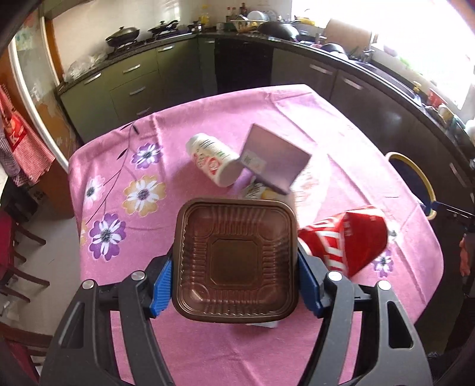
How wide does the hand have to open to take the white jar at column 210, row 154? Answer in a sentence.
It's about 4.5 centimeters across.
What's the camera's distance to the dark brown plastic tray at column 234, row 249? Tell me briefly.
Depth: 10.3 centimeters.
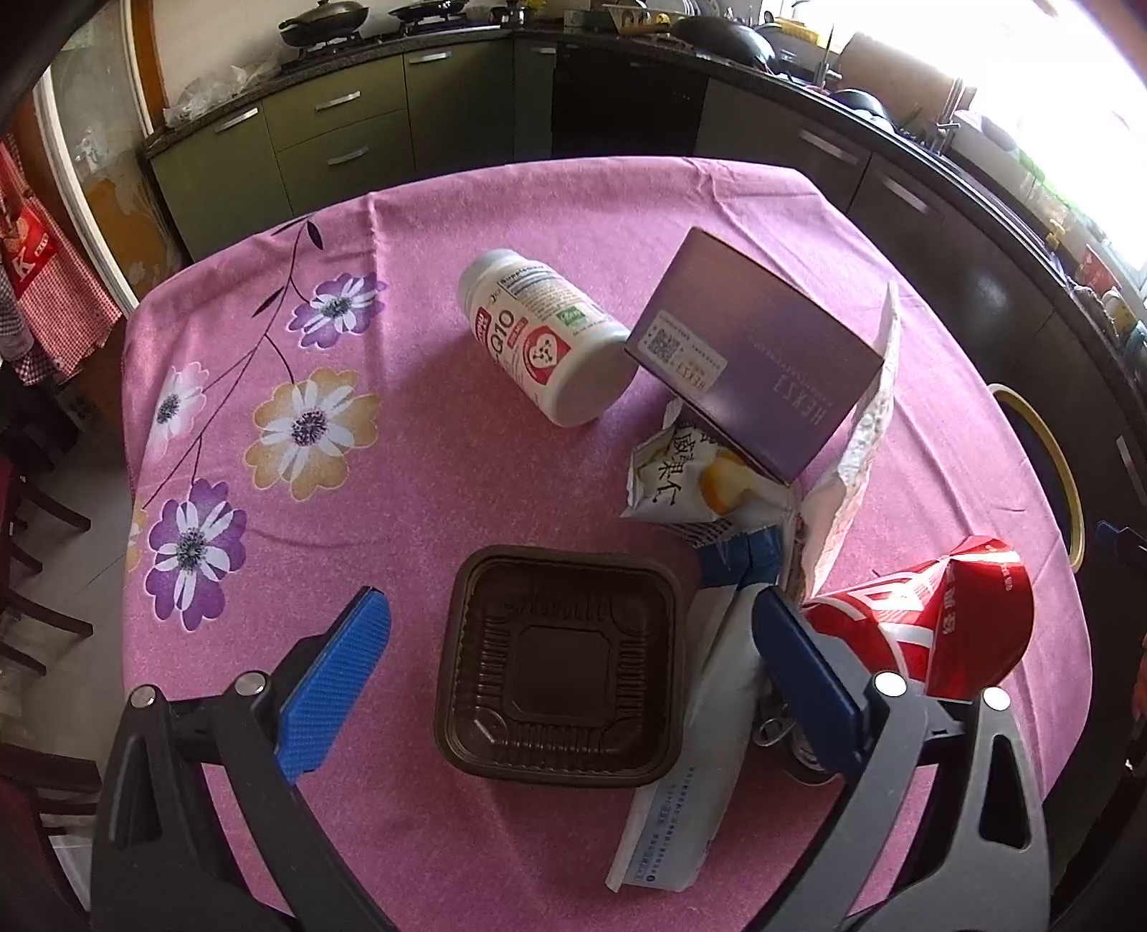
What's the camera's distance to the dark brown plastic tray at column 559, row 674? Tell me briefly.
Depth: 13.7 centimeters.
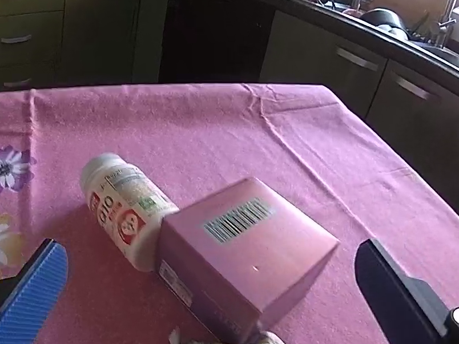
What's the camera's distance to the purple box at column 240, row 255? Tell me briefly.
Depth: 17.5 centimeters.
